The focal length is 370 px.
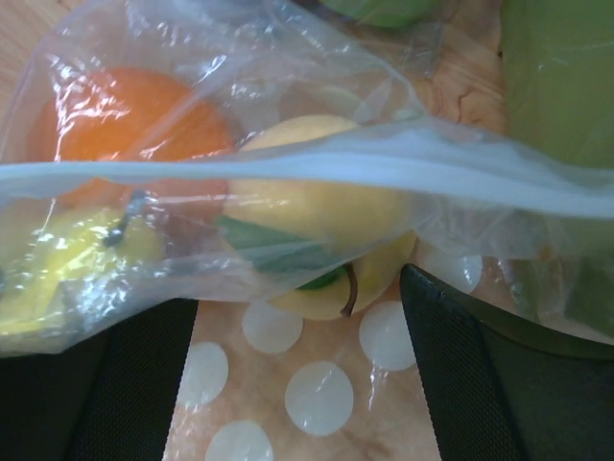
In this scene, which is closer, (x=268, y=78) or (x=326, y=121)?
(x=326, y=121)

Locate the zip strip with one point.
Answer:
(288, 168)

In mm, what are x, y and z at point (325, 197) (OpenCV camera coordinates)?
(8, -11, 126)

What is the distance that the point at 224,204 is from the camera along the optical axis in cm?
12.6

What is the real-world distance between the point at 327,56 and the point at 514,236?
13.7 cm

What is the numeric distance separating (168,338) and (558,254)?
164mm

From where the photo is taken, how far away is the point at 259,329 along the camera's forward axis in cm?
18.2

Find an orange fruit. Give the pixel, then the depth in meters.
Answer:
[125, 125], 0.157 meters

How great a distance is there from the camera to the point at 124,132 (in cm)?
15.5

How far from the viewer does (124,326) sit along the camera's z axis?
0.294ft

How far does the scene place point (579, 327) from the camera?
154 mm

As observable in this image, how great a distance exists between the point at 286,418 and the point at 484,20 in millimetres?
240

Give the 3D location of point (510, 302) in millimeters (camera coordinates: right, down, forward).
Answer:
(97, 34, 172)

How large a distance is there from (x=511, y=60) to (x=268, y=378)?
0.202 m

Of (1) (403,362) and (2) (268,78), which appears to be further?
(2) (268,78)

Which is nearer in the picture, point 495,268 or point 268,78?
point 495,268

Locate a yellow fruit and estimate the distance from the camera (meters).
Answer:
(307,211), 0.124 meters

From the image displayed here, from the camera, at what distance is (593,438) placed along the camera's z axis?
57 mm

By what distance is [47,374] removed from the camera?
0.062m

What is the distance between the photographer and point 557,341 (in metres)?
0.078
